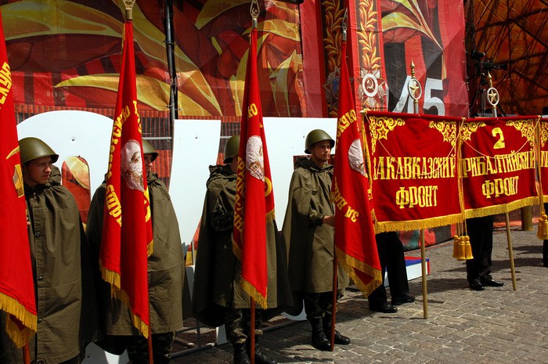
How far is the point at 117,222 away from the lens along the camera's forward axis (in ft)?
12.6

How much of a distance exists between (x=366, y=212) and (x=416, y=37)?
6791 mm

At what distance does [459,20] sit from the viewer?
38.9 ft

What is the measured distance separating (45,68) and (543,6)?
15.4 m

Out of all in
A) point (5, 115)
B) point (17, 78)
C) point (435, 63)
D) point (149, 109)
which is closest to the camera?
point (5, 115)

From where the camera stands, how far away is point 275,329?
6.04 meters

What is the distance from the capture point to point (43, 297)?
3.57 metres

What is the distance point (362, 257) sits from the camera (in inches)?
198

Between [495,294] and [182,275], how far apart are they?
4.52 m

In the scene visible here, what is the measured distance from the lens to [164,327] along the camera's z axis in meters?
4.14

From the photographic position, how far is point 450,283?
7848 mm

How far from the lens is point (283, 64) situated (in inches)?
364

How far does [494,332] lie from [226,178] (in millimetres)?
3139

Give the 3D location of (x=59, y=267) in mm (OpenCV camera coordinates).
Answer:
(-1427, 569, 3635)

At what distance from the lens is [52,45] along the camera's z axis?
674 centimetres

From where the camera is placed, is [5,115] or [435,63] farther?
[435,63]

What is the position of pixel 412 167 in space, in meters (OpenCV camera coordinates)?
(1.59, -0.17, 6.26)

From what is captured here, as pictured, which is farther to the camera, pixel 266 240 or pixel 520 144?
pixel 520 144

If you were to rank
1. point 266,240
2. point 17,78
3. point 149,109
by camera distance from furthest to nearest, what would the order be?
point 149,109 → point 17,78 → point 266,240

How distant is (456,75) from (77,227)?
32.3ft

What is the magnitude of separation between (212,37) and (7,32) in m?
2.92

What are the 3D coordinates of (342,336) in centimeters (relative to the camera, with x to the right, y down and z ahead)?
(68, 154, 543)
